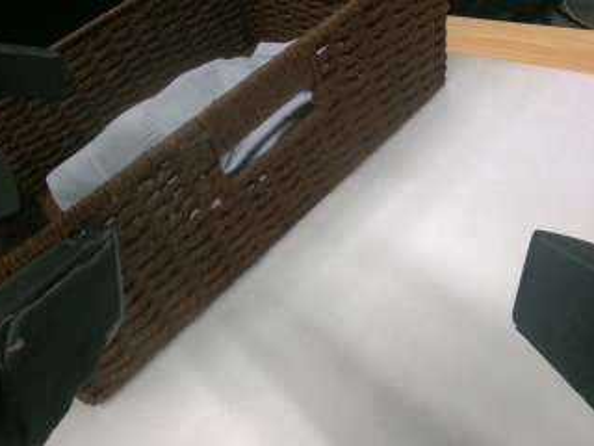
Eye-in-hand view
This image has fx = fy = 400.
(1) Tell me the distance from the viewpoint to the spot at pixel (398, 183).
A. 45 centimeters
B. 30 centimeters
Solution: B
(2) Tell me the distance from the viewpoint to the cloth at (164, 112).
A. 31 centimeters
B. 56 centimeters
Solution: A
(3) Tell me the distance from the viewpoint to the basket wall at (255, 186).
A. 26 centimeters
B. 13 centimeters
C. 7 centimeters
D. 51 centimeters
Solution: A
